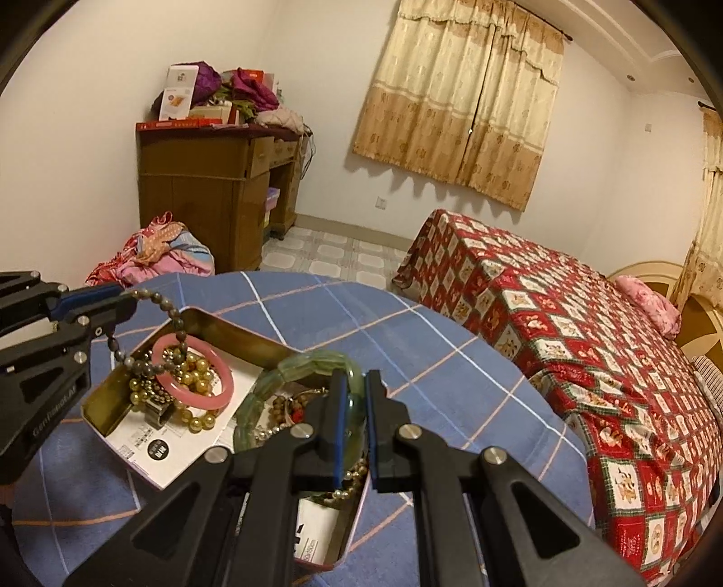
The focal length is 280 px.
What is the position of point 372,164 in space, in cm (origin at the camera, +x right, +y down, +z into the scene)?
(14.7, -111.6, 194.8)

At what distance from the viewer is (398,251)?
7.500 feet

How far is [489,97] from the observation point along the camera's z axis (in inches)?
57.66

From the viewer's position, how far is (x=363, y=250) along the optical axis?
2136 mm

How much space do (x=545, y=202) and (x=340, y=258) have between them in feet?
6.292

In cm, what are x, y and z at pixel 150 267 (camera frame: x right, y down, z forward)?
(-78.7, -15.5, 85.6)

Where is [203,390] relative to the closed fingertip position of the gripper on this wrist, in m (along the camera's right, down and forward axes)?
(-0.124, 0.032, 0.068)

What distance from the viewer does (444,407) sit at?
0.262 m

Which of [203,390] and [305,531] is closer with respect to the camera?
[305,531]

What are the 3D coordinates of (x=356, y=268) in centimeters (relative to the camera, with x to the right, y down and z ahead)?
(2.3, -26.5, 184.7)

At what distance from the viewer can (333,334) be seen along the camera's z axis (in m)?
0.316

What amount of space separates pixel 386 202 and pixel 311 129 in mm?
849

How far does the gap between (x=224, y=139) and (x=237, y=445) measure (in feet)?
3.650

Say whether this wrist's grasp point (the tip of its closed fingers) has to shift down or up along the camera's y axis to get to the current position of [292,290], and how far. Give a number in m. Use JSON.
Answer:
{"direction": "up", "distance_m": 0.060}

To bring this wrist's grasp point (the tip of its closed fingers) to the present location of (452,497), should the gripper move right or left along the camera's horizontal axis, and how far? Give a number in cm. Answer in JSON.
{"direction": "right", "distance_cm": 2.1}

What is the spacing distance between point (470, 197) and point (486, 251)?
4.961 feet

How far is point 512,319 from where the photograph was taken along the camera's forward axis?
535 millimetres

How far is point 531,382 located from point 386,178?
1976mm

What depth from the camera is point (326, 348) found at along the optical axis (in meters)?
0.302

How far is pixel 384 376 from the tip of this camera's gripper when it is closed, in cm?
16.0

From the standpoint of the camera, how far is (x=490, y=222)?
2.130 m

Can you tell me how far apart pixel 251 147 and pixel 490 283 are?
966 mm

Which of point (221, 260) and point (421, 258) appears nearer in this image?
point (221, 260)

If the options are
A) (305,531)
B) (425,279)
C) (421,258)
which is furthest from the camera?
(421,258)

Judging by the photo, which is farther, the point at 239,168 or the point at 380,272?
the point at 380,272

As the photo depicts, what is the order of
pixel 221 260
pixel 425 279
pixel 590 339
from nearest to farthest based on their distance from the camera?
pixel 590 339, pixel 221 260, pixel 425 279

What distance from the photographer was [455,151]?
69.28 inches
